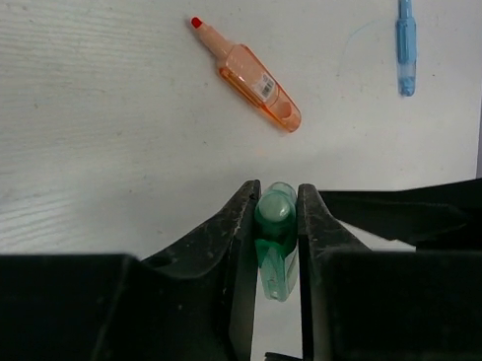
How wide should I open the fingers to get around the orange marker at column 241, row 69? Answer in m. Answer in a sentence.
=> The real-world width of the orange marker at column 241, row 69 is close to 0.026 m.
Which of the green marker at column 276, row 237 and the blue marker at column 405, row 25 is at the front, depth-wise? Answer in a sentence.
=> In the depth comparison of the green marker at column 276, row 237 and the blue marker at column 405, row 25, the closer one is the green marker.
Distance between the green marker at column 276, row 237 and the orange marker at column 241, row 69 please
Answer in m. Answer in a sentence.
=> Measured in 3D, the distance from the green marker at column 276, row 237 to the orange marker at column 241, row 69 is 0.166 m.
